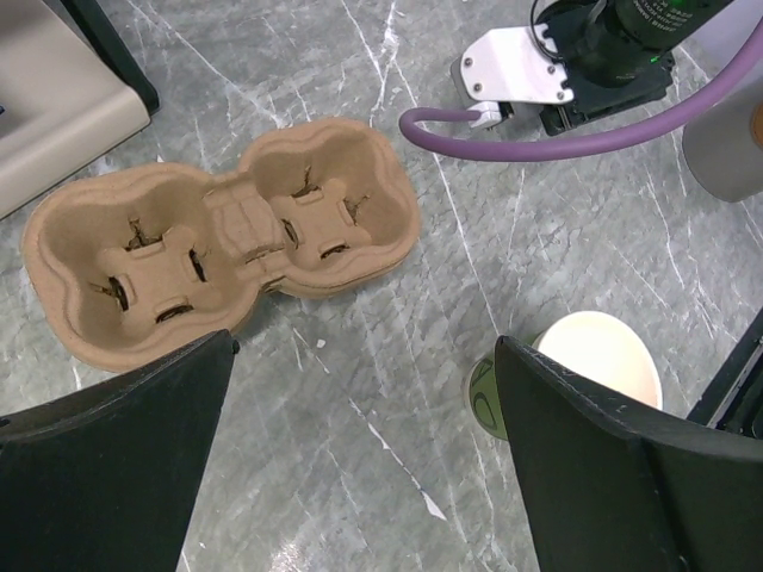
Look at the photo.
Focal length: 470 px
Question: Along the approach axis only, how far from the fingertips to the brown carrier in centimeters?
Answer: About 10.2cm.

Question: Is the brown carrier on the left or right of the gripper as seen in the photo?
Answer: Left.

